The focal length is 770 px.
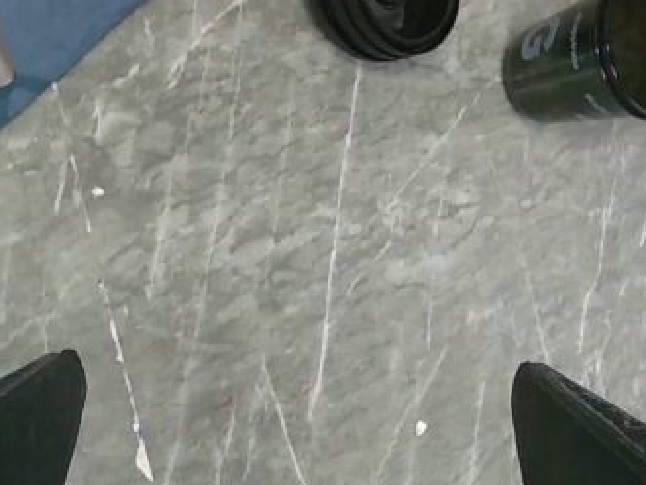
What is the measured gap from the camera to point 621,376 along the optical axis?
0.581 metres

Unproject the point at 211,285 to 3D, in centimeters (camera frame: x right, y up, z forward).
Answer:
(-6.0, -2.4, 41.6)

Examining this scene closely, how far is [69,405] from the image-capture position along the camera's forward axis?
0.467 ft

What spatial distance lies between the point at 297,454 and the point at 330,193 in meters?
0.153

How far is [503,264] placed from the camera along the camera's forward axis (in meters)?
0.523

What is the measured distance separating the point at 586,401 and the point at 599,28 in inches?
14.50

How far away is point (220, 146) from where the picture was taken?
0.422 metres

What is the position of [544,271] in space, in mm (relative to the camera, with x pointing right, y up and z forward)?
(157, -21, 542)

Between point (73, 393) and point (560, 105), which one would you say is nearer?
point (73, 393)

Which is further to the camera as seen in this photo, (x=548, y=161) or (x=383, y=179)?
(x=548, y=161)

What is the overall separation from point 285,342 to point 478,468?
17.1 centimetres

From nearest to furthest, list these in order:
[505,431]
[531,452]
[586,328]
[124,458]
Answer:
[531,452] → [124,458] → [505,431] → [586,328]

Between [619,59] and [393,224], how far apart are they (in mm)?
161

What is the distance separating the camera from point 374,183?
472 mm

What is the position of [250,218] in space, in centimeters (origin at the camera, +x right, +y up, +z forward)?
(-4.0, 1.3, 42.9)

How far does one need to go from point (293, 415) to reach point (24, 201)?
18.7 centimetres

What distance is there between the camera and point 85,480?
0.379 metres

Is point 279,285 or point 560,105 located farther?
point 560,105

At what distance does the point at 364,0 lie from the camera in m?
0.414

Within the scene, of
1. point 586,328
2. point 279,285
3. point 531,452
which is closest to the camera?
point 531,452

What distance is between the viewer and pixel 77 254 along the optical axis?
1.252 ft

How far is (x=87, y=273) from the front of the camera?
383mm

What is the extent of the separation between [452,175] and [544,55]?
92 mm
